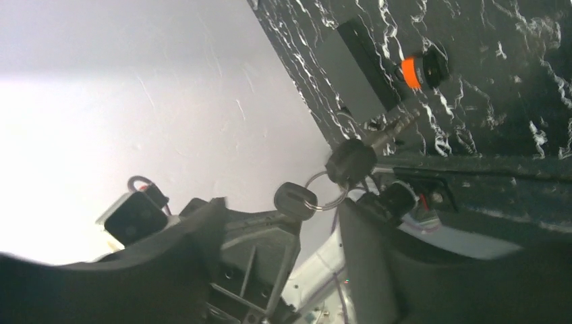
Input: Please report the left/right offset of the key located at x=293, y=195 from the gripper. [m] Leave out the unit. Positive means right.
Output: 0.005
